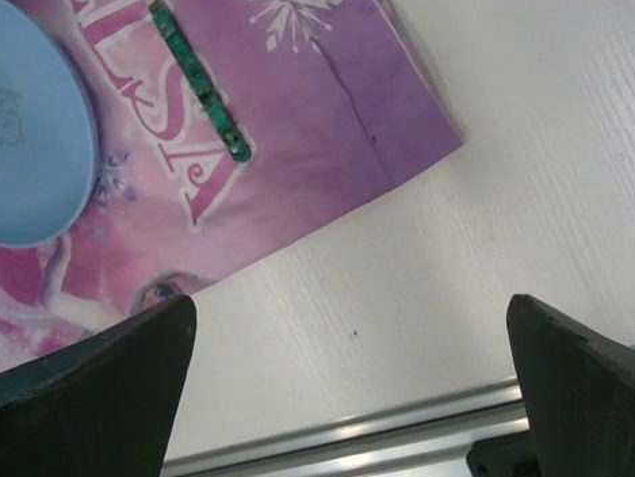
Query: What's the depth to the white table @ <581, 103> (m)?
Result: 0.283 metres.
